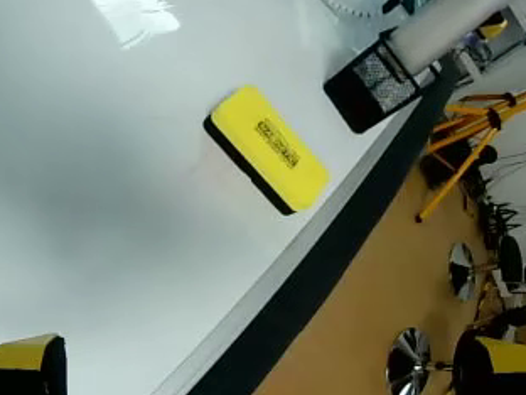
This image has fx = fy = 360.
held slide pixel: no held slide in this image
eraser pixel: <267, 149>
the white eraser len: not visible
